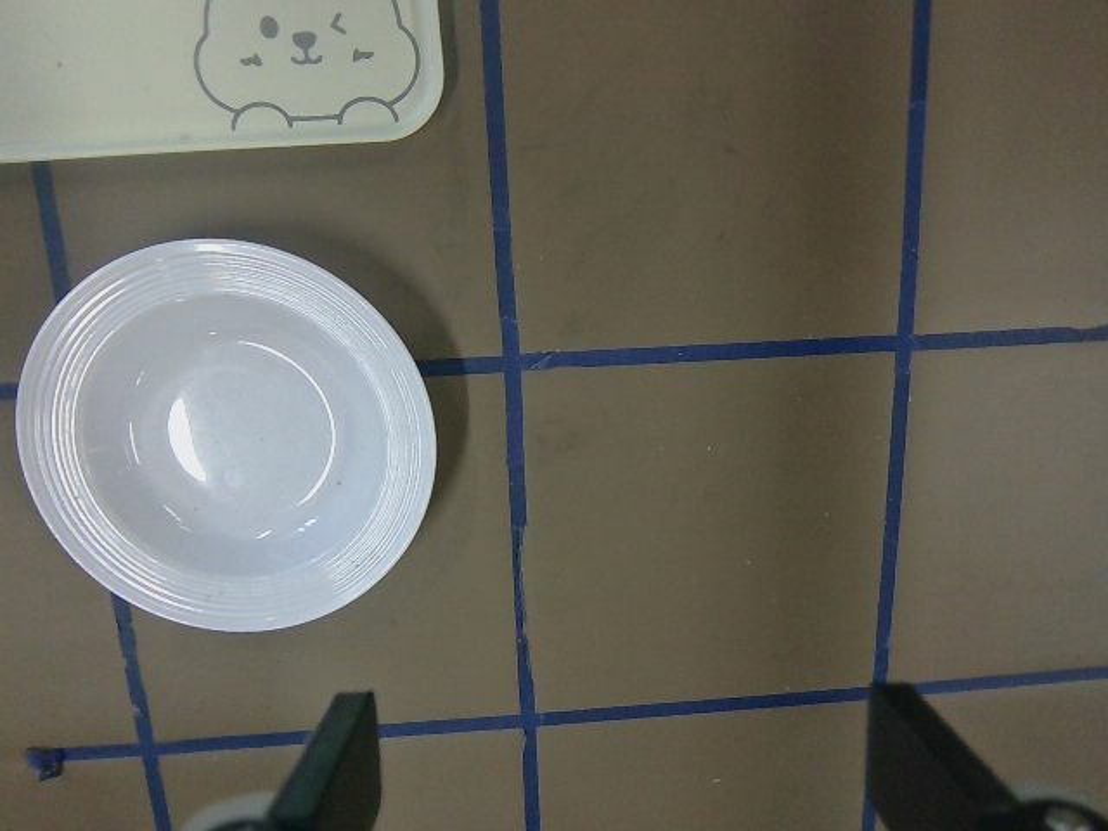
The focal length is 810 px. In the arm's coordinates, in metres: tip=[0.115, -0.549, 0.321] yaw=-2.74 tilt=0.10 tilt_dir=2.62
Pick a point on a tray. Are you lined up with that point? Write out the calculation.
Tray: pixel (104, 104)
Spot straight below the gripper: (546, 411)
Error right in the picture ≈ -0.227 m
Error up in the picture ≈ 0.175 m
Picture right, in the arm's axes = (cos(yaw), sin(yaw)) = (cos(-2.74), sin(-2.74)) = (-0.920, -0.391)
Picture up, in the arm's axes = (-sin(yaw), cos(yaw)) = (0.391, -0.920)
Move = error right × picture right + error up × picture up = -0.227 × (-0.920, -0.391) + 0.175 × (0.391, -0.920) = (0.277, -0.072) m
Goal = tip + move = (0.115, -0.549) + (0.277, -0.072) = (0.392, -0.621) m
Distance to move = √(0.277² + (-0.072)²) = 0.286 m
Lined up (within 0.02 m)? 0.286 ≥ 0.02, so no
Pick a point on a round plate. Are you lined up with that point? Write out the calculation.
Round plate: pixel (71, 520)
Spot straight below the gripper: (546, 411)
Error right in the picture ≈ -0.266 m
Error up in the picture ≈ -0.046 m
Picture right, in the arm's axes = (cos(yaw), sin(yaw)) = (cos(-2.74), sin(-2.74)) = (-0.920, -0.391)
Picture up, in the arm's axes = (-sin(yaw), cos(yaw)) = (0.391, -0.920)
Move = error right × picture right + error up × picture up = -0.266 × (-0.920, -0.391) + (-0.046) × (0.391, -0.920) = (0.227, 0.146) m
Goal = tip + move = (0.115, -0.549) + (0.227, 0.146) = (0.342, -0.403) m
Distance to move = √(0.227² + 0.146²) = 0.270 m
Lined up (within 0.02 m)? 0.270 ≥ 0.02, so no
